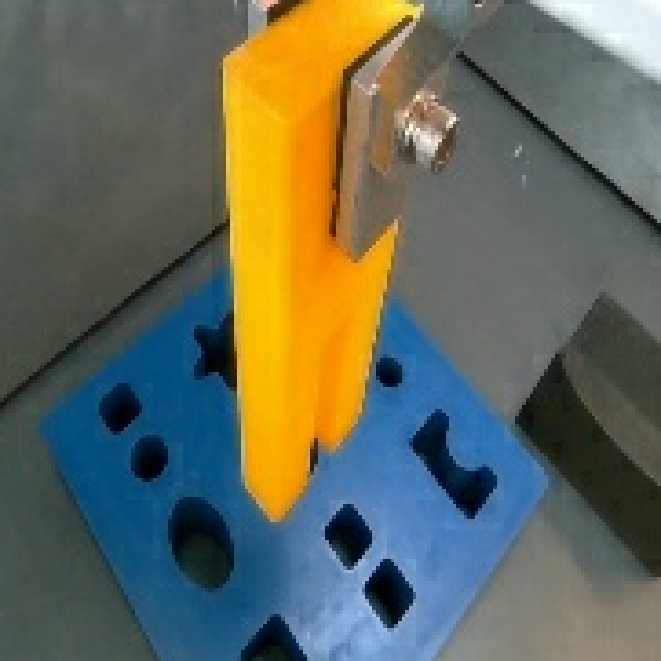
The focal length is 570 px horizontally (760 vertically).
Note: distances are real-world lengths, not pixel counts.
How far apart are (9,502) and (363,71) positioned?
1.179 feet

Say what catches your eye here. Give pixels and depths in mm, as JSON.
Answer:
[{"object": "blue block", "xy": [308, 524], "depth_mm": 339}]

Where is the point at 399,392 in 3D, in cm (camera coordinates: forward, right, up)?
(38.5, 4.5, -3.1)

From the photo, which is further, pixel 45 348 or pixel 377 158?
pixel 45 348

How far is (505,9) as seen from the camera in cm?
59.4

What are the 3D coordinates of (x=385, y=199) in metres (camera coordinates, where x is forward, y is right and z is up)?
(0.134, 0.013, 0.023)

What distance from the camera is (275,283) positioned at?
139mm

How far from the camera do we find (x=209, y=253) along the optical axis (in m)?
0.472

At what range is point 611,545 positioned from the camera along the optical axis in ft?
1.359

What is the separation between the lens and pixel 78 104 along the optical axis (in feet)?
1.274

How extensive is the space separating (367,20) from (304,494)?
0.253 meters

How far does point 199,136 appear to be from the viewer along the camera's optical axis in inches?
17.88

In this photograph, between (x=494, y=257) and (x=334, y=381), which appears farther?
(x=494, y=257)

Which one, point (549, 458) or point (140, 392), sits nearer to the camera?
point (140, 392)

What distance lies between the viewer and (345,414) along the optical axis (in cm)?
22.6

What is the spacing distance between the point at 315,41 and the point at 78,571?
325 mm

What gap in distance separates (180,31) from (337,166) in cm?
35.5

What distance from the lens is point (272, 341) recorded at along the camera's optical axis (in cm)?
15.4
